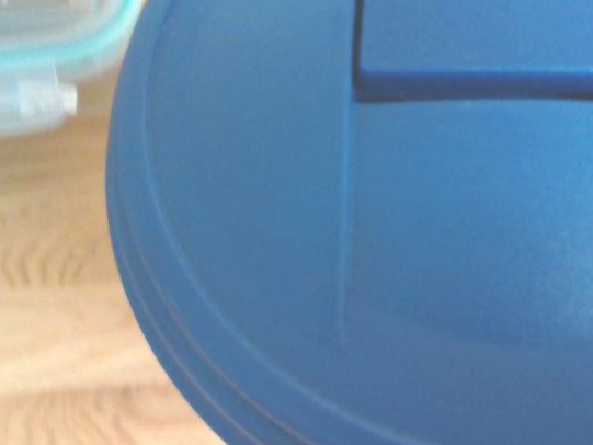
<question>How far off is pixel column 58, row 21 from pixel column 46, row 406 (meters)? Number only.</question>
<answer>0.175</answer>
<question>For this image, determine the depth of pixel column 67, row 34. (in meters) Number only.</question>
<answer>0.300</answer>
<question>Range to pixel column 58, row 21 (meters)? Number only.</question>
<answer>0.304</answer>
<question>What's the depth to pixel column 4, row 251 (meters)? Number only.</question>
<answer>0.335</answer>
